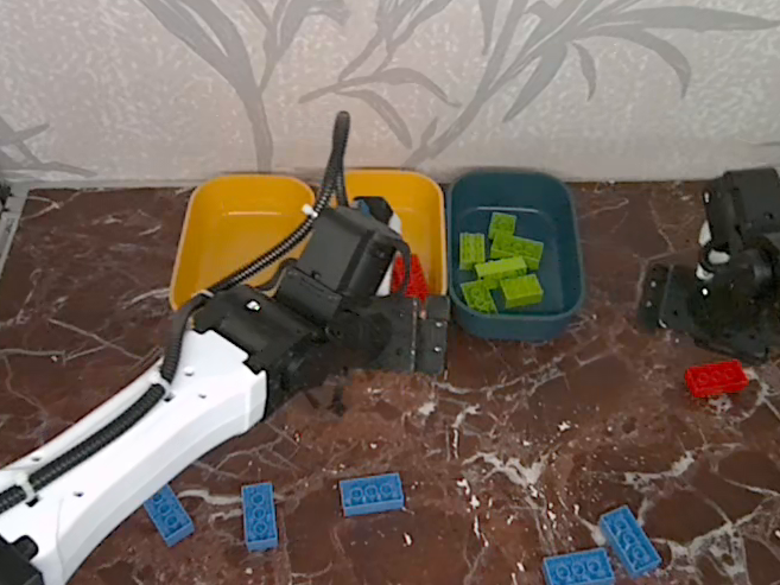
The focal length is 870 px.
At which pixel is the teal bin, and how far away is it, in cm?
(540, 323), 107.7 cm
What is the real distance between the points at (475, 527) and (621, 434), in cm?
20.5
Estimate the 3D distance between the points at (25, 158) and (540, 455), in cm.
81.1
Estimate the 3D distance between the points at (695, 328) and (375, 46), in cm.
53.2
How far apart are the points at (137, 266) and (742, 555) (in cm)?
79.3
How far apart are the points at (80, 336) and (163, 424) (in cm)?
61.0
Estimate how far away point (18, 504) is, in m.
0.452
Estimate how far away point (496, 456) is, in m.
0.971
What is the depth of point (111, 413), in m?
0.512
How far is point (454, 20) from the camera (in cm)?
107.8
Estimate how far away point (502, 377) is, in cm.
103.5
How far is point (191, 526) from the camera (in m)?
0.901
